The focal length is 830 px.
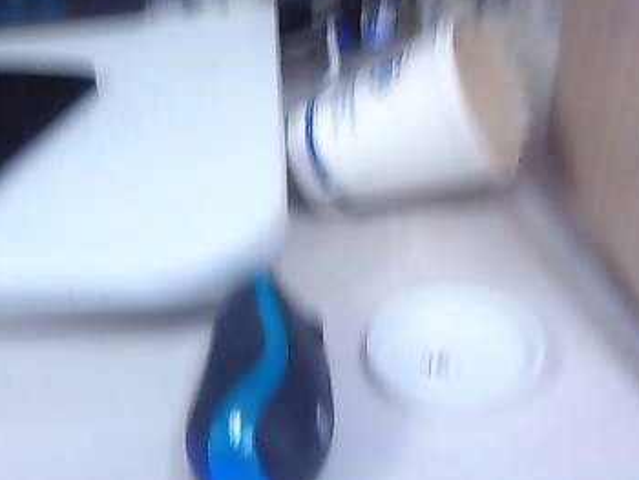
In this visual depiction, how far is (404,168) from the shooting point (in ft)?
1.242

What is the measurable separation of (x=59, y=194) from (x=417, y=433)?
7.20 inches

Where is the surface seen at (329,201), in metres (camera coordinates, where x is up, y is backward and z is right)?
(0.019, -0.410, 0.005)

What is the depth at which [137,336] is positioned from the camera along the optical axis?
1.198 ft

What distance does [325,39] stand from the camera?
0.579 meters

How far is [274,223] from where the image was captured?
332mm

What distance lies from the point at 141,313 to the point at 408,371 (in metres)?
0.123

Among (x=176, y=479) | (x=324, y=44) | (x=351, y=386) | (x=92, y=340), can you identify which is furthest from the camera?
(x=324, y=44)

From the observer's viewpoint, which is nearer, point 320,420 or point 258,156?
point 320,420

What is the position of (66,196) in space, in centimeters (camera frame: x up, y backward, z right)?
(1.9, -35.7, -11.1)

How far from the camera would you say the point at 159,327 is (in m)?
0.369

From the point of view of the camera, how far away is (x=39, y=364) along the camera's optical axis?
355 millimetres

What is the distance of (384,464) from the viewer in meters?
0.300

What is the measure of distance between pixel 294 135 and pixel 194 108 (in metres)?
0.056

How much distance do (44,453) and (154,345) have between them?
0.225 ft

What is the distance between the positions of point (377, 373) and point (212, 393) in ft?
0.302

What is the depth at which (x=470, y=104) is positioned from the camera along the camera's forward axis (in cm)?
37.1

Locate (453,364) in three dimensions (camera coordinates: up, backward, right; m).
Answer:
(-0.050, -0.338, 0.053)

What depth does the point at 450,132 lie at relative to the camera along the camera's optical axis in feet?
1.205

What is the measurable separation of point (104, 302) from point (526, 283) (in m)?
0.185

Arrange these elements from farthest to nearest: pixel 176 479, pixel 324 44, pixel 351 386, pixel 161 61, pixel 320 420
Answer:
pixel 324 44
pixel 161 61
pixel 351 386
pixel 176 479
pixel 320 420

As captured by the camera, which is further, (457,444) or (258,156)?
(258,156)

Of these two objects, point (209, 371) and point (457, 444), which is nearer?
point (209, 371)
